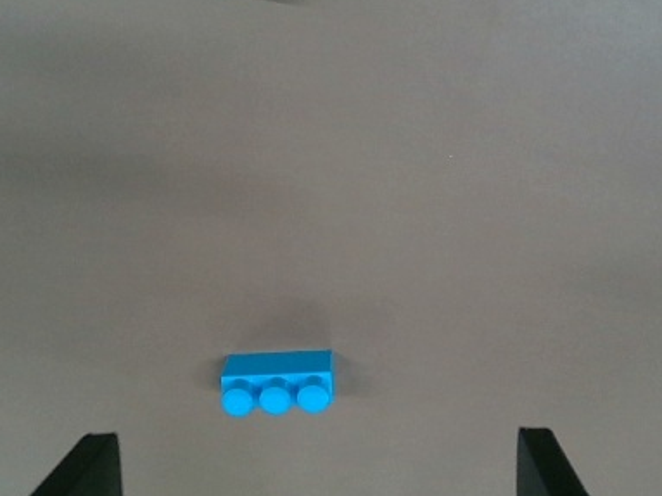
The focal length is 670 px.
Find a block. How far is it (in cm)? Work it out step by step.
Location: (273, 381)
Edges: (221, 384), (333, 381)
Size in the image = sqrt((333 - 221)^2 + (384 - 381)^2) = 112 px
Actual size ≈ 9.6 cm
Distance = focal length * actual size / size in the image = 670 * 9.6 / 112 = 57.4 cm
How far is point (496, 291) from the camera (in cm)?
59.3
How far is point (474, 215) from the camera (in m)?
0.573
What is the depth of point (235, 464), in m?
0.642
